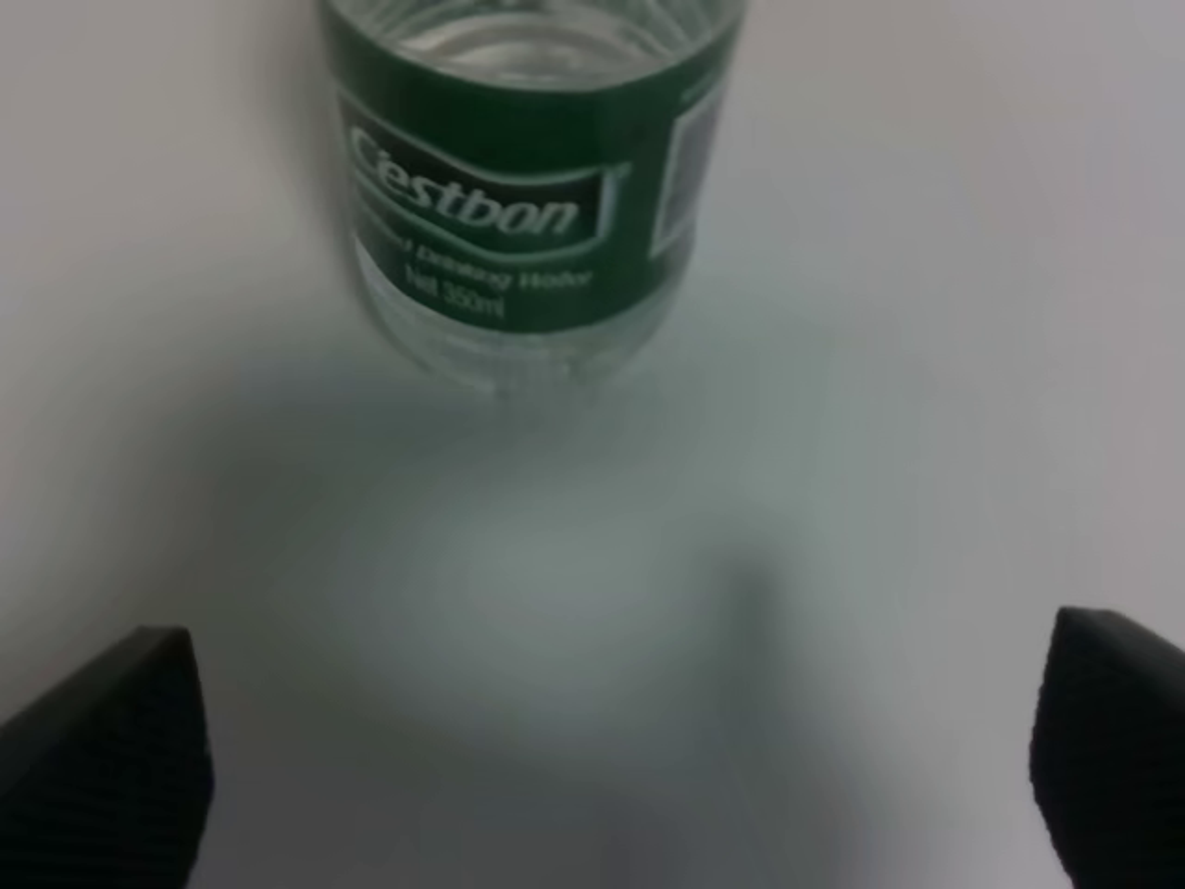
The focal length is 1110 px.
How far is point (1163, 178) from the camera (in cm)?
24.5
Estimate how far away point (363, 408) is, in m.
0.20
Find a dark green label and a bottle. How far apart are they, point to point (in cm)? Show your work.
Dark green label: pixel (524, 212), depth ≈ 15.2 cm
Bottle: pixel (528, 137), depth ≈ 13.9 cm
Offset across the image ≈ 0.7 cm
Depth offset = 15.2 − 13.9 = 1.3 cm
Distance = √(offset across the image² + depth offset²) = √(0.7² + 1.3²) = 1.5 cm
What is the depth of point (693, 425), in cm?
20.2
